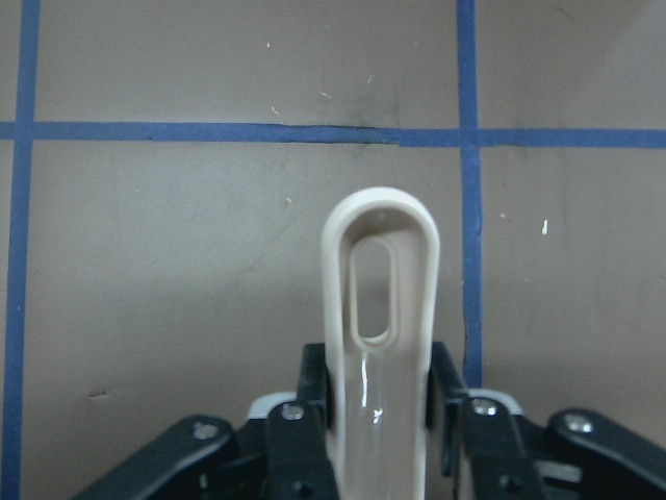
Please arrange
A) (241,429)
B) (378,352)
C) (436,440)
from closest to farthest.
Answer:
(241,429)
(436,440)
(378,352)

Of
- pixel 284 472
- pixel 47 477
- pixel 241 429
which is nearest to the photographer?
pixel 284 472

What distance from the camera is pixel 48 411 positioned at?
25.0cm

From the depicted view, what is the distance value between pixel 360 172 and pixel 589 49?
140 millimetres

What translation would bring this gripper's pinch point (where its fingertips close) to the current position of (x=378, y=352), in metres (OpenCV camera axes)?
(0.001, -0.004, 0.003)

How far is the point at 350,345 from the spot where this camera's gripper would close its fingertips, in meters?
0.011

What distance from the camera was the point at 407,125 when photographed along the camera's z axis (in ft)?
0.847

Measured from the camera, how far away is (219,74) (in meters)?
0.259

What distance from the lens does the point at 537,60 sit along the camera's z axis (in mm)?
260

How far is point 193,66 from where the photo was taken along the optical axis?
0.260 metres

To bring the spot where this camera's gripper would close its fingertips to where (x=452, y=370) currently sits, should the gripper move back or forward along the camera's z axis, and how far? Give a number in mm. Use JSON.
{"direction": "back", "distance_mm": 26}

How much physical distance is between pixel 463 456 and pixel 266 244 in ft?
0.573

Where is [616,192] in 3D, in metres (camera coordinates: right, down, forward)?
(0.145, -0.030, 0.256)

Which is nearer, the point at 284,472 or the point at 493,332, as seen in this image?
the point at 284,472

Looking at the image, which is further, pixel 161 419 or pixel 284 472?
pixel 161 419

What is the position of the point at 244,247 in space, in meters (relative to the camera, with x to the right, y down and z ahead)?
(-0.051, -0.001, 0.255)

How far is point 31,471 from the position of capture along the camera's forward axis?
24.8 centimetres

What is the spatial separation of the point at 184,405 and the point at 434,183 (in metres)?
0.173

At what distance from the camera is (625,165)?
257 millimetres

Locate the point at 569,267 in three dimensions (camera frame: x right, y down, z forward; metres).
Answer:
(0.120, 0.010, 0.254)

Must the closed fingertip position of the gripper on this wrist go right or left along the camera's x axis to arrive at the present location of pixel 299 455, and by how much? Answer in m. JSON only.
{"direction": "left", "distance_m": 0.019}

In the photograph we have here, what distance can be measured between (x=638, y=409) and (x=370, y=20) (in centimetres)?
24.8

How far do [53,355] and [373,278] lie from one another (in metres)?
0.171

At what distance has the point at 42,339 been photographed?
25.2 centimetres

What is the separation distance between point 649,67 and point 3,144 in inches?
13.70

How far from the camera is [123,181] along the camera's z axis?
256 mm
